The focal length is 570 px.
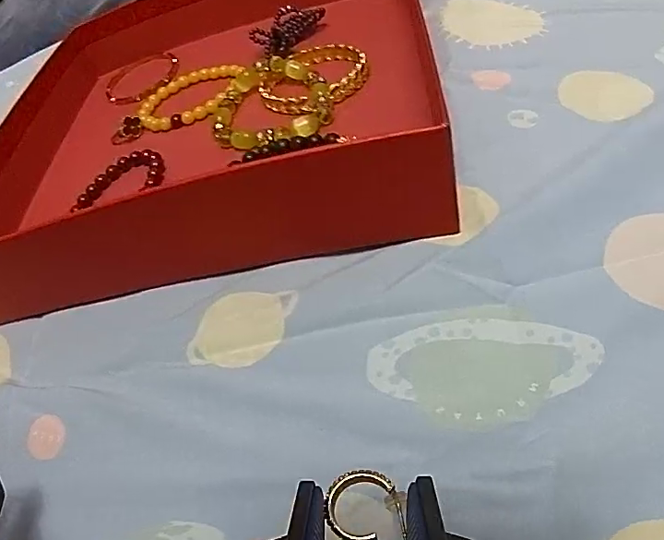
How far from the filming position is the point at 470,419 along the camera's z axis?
0.16m

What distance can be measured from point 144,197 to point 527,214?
0.451 ft

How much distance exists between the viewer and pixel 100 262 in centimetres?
21.7

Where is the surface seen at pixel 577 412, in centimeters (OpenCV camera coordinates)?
(7.2, 4.0, 15.3)

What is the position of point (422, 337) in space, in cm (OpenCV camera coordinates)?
(2.9, 2.2, 18.3)

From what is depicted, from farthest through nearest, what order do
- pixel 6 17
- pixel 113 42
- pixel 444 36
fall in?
pixel 6 17 → pixel 113 42 → pixel 444 36

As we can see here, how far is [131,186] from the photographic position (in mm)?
289

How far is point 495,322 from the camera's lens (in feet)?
0.59

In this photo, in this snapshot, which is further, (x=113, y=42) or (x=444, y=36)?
(x=113, y=42)

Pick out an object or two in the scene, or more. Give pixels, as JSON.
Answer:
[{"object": "matching gold beaded hoop earring", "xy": [360, 510]}]

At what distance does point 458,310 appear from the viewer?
0.609 feet

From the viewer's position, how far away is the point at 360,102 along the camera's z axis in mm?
277

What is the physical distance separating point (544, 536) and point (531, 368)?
0.172ft

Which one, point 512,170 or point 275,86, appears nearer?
point 512,170

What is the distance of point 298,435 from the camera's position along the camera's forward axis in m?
0.17

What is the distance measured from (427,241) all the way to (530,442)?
84 millimetres

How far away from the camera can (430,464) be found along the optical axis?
0.511ft

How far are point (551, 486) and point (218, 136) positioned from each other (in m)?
0.22
